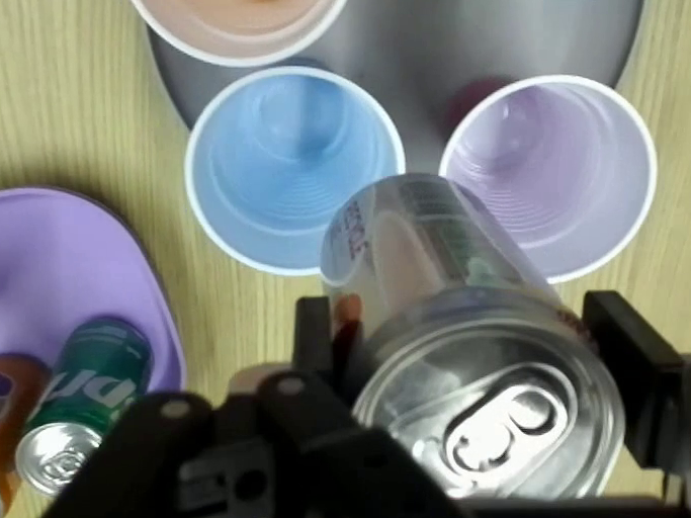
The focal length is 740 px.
Q1. The point at (553,124) is it farther from camera than the point at (115,484)? True or false?
A1. true

Q2. The point at (614,395) is it farther from camera than the point at (370,162)? True or false?
A2. false

Q3. Tell me how far it is between the point at (115,484) and the point at (105,414). Answer in a sentence.
A3. The distance from the point at (115,484) to the point at (105,414) is 31.5 centimetres.

Q4. Tell me if the point at (105,414) is nearer to the camera than 20 centimetres. True or false?
A4. false

Q5. depth of the point at (474,8)
Answer in a sentence.
A5. Relative to the camera, the point at (474,8) sits at a depth of 40.3 centimetres.

Q6. Quick sanity check: the point at (584,148) more than 24 centimetres out from the camera? True or false?
A6. true

